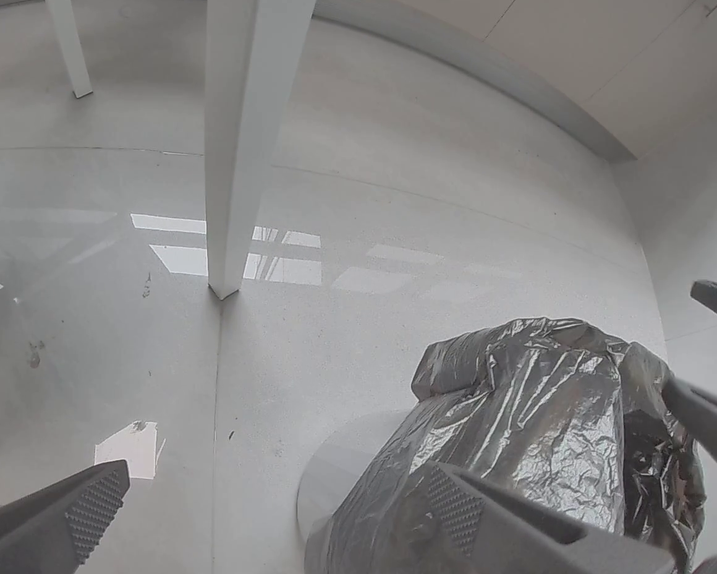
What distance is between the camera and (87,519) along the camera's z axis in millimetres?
50

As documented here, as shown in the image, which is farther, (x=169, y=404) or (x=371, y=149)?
(x=371, y=149)

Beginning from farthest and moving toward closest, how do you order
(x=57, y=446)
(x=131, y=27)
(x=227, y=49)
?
(x=131, y=27), (x=57, y=446), (x=227, y=49)

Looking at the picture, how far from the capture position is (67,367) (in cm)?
21.2

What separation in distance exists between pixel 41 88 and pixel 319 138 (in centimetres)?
43.1

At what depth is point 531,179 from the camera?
0.68 m

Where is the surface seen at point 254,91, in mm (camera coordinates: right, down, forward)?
(-34, -71, 102)

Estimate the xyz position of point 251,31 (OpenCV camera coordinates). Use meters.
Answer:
(-0.027, -0.079, 0.079)

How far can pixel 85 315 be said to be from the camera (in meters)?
0.24

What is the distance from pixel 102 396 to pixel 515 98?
1.11 m

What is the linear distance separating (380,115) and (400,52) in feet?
0.92

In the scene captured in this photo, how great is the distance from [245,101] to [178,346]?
24.8 centimetres

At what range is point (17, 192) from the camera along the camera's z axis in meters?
0.23

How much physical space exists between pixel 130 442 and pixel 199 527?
4.13 inches

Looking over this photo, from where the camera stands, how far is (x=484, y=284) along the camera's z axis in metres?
0.49

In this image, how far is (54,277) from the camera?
0.752 feet

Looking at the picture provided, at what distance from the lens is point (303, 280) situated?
35.5cm

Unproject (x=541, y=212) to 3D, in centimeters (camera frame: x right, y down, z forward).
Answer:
(38.4, -15.4, 64.7)

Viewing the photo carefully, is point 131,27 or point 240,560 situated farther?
point 131,27

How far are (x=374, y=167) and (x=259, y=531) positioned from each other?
479 millimetres

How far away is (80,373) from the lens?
0.22 m

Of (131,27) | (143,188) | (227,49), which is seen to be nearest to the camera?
(227,49)

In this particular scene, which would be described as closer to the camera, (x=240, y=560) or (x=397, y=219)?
(x=240, y=560)
